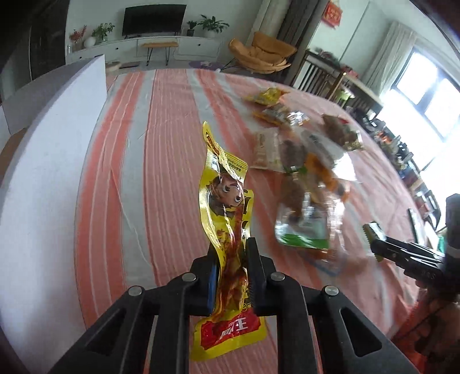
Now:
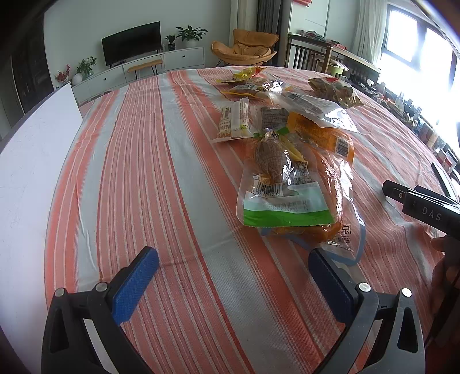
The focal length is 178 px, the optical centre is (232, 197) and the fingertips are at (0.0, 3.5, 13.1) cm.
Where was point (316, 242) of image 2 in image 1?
[315, 258]
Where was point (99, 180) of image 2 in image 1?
[142, 177]
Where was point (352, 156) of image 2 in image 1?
[346, 198]
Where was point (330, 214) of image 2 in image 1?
[327, 242]
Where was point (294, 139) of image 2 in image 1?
[310, 179]
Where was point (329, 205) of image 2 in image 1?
[327, 235]
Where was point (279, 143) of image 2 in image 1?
[303, 184]
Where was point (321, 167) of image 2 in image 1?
[326, 207]
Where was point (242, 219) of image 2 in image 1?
[278, 238]
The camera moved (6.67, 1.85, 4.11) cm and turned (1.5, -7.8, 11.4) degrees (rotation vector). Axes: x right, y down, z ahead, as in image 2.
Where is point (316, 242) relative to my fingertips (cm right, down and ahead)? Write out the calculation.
Same point in image 1: (315, 258)
Lens distortion: too large to triangulate
Depth by eye ~ 11.4 cm
Right of the camera ~ 6.0 cm
Down from the camera ~ 3.3 cm
Offset = (right, down, depth) - fingertips = (6.0, 3.3, 11.4) - (0.0, 3.5, 13.1) = (6.0, -0.2, -1.7) cm
If I closed now, would that point be between the fingertips? no
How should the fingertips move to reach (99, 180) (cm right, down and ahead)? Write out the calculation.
Same point in image 1: (142, 177)
Lens distortion: too large to triangulate
Depth by eye ~ 15.4 cm
Right of the camera ~ -14.5 cm
Down from the camera ~ -1.9 cm
Offset = (right, down, depth) - fingertips = (-14.5, -1.9, 15.4) - (0.0, 3.5, 13.1) = (-14.5, -5.4, 2.3) cm
If I closed now, would that point be between the fingertips? no
